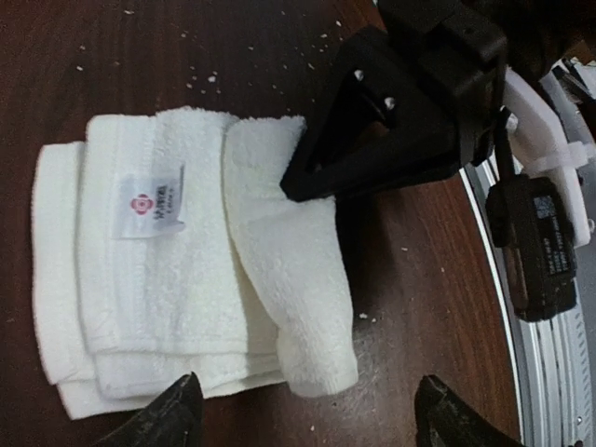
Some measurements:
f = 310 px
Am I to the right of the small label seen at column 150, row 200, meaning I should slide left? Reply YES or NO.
YES
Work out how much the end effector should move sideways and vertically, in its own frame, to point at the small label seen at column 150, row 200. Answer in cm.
left by 6.9 cm, up by 4.8 cm
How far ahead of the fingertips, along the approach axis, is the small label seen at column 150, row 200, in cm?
approximately 5.5 cm
